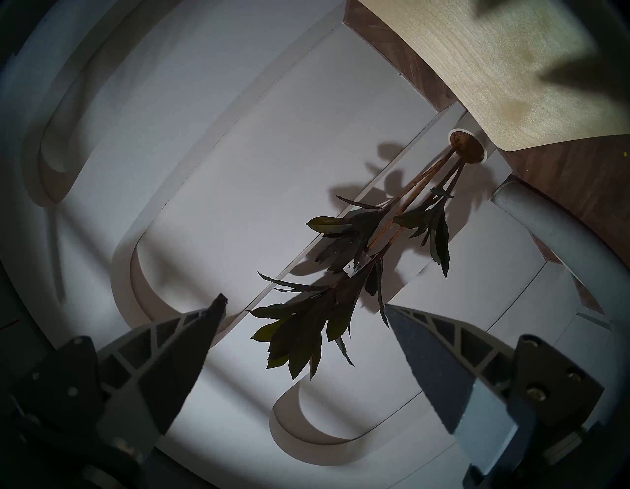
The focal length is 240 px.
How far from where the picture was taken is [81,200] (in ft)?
3.887

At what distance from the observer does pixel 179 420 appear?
1.357 m

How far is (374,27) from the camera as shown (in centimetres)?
109.2

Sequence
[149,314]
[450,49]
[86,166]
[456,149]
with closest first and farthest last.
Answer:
1. [450,49]
2. [456,149]
3. [86,166]
4. [149,314]

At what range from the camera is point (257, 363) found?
1.293 metres

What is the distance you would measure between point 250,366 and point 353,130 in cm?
145.9

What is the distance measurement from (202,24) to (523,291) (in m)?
2.581

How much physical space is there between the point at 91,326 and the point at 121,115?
1300mm

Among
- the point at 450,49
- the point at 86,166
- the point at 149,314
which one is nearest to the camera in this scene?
the point at 450,49

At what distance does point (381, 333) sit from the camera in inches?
56.75

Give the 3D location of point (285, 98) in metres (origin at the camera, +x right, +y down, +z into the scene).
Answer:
(-0.137, -0.815, 1.299)

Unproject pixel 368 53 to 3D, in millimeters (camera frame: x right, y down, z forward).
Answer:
(345, -1101, 1259)

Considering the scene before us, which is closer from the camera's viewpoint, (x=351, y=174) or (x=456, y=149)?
(x=456, y=149)

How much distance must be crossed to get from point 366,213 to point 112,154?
4.596 feet

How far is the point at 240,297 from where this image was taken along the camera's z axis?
1462mm

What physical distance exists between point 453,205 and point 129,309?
1.972m

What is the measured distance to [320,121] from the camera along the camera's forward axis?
4.330 ft

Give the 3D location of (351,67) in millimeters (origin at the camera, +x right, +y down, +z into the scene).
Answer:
(243, -1008, 1273)

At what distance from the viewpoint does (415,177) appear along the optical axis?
116.1cm

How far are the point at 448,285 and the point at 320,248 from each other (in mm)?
867

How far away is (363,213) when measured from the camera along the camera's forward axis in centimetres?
116.9

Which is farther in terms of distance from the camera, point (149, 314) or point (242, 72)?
point (149, 314)

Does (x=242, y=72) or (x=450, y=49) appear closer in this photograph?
(x=450, y=49)
